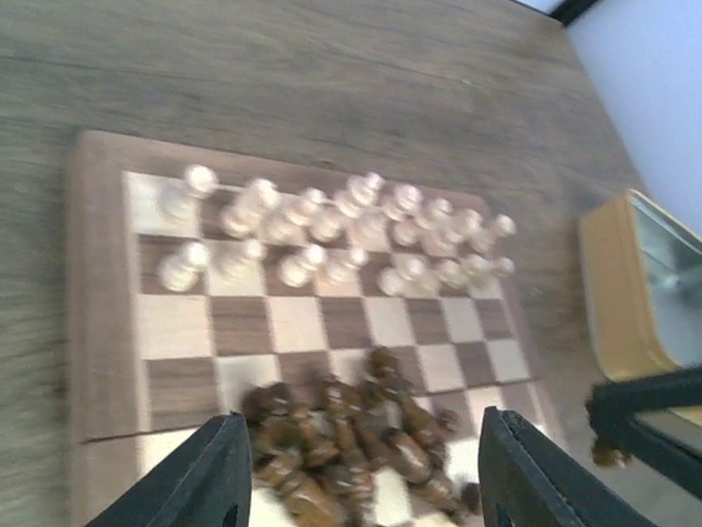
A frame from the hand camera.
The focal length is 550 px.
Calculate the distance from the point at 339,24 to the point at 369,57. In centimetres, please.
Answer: 3.7cm
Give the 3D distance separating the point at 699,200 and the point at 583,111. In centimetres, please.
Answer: 19.4cm
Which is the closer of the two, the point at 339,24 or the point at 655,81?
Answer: the point at 339,24
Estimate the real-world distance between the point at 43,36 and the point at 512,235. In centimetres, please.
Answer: 36.8cm
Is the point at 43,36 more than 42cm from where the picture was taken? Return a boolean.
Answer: false
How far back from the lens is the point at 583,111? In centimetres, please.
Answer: 68.4cm
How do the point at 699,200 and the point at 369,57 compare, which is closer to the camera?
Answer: the point at 369,57
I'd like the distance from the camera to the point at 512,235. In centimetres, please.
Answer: 47.0cm
